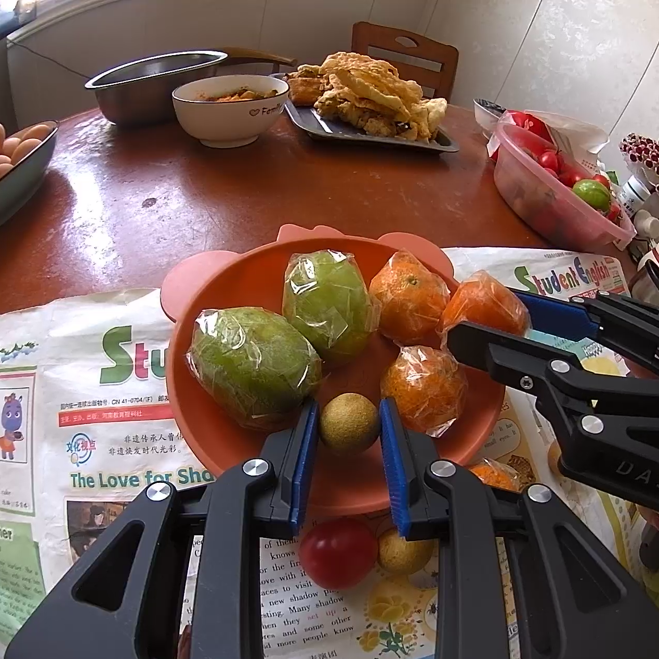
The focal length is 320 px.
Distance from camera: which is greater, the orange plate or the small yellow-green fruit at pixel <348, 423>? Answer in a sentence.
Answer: That would be the orange plate.
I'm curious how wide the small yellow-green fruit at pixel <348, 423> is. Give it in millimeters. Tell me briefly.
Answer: Close to 22 mm.
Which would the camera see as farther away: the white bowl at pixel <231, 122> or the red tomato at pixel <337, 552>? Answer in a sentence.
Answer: That would be the white bowl.
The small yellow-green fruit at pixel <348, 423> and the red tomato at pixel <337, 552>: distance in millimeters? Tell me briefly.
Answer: About 47 mm.
